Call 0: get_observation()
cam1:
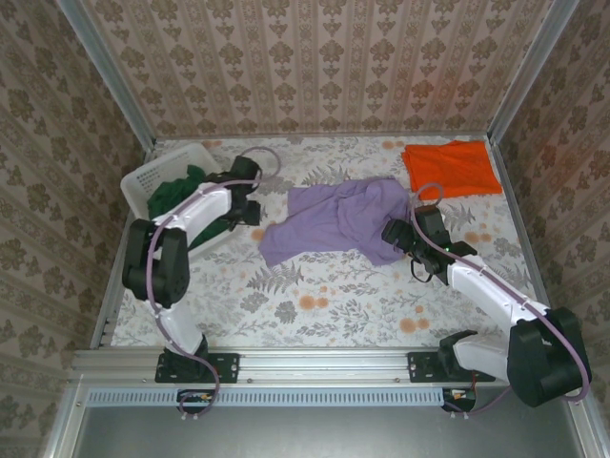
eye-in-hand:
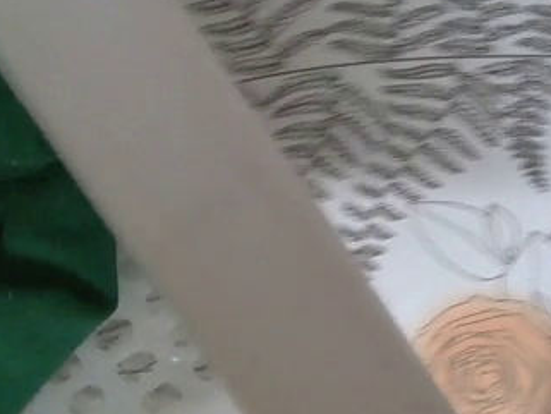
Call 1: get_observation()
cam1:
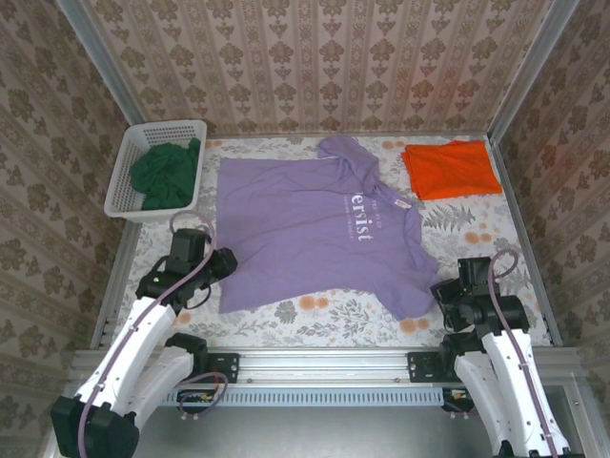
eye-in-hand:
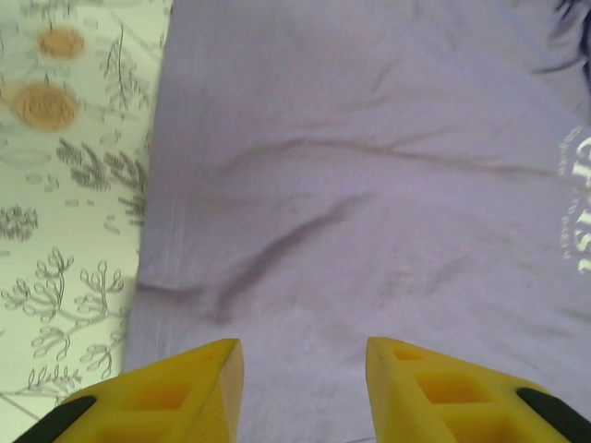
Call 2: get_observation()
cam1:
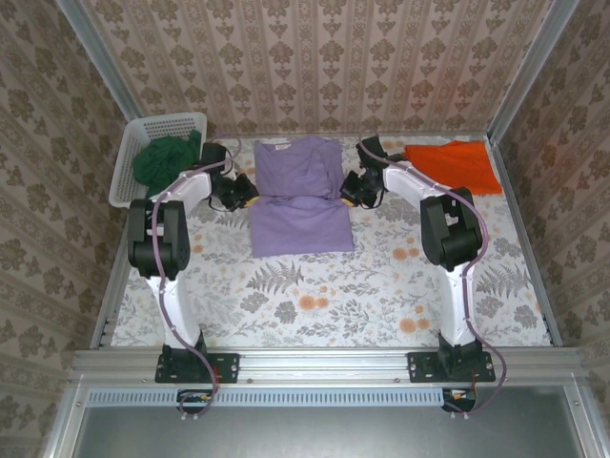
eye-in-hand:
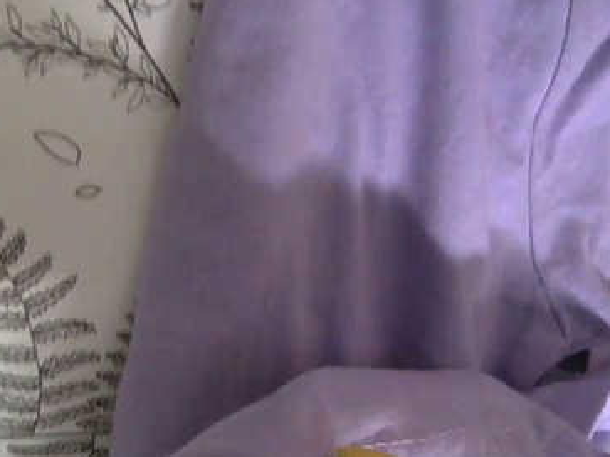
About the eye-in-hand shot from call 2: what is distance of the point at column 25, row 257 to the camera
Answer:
11.1 centimetres
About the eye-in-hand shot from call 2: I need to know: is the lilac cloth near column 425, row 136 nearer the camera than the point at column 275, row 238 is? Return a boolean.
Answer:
false
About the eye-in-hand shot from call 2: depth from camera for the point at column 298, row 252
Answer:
13.7 centimetres
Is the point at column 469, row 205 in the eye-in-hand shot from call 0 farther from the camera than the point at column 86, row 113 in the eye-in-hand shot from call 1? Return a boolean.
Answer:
false
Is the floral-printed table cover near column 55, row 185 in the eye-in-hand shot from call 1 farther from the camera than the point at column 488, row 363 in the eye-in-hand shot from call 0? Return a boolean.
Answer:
true
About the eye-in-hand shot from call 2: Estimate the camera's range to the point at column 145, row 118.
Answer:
11.7 centimetres
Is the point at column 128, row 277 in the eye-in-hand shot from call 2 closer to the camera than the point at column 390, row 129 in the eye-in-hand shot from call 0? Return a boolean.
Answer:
true
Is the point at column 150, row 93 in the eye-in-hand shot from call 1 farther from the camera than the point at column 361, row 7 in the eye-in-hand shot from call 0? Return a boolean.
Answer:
true
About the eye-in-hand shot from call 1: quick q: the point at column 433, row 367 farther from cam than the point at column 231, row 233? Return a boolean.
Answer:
false
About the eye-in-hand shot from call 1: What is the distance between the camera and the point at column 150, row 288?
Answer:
20.2 centimetres
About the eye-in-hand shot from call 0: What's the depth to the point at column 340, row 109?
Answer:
14.9 centimetres
